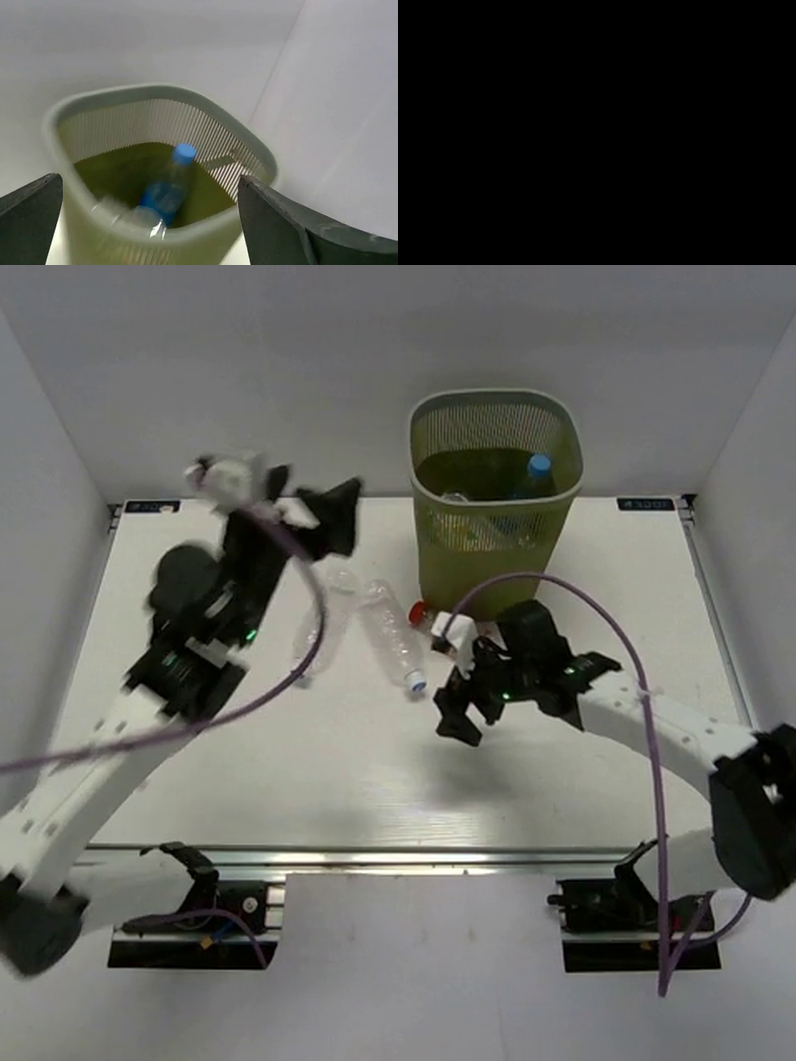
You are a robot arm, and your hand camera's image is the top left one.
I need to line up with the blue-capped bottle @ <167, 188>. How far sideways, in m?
right by 0.02m
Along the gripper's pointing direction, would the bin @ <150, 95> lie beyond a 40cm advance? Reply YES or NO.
NO
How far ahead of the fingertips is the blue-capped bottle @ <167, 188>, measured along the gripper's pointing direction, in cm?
20cm
